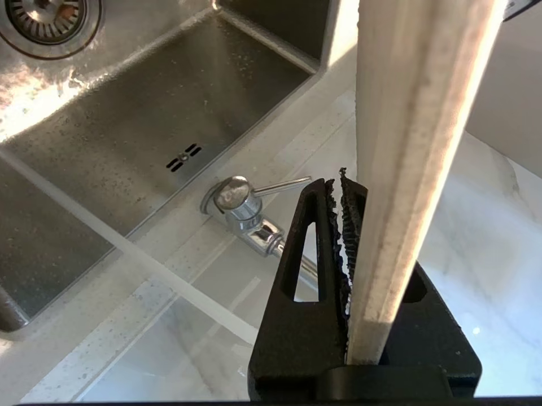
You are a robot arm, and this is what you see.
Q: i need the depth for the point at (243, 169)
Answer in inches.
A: 20.6 in
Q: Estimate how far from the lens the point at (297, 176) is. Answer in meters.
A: 0.582 m
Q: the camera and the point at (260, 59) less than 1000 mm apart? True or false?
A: true
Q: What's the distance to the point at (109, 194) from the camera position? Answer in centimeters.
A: 45.0 cm
